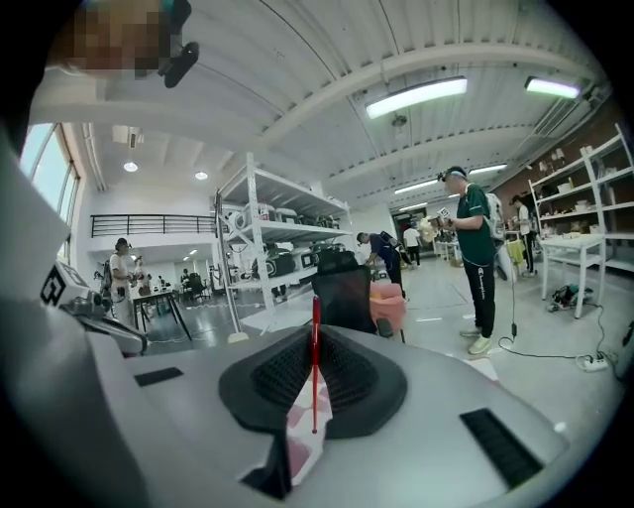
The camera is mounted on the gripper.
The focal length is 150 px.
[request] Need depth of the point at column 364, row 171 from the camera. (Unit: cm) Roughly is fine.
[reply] 300 cm.
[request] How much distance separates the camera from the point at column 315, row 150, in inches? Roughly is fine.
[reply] 92 in.
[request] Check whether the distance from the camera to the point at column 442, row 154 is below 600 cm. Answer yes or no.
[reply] Yes.
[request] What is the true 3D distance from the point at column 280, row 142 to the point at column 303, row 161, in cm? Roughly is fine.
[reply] 70 cm.
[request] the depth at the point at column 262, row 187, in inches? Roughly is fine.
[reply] 50 in.
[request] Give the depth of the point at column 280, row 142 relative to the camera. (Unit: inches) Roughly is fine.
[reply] 79 in.
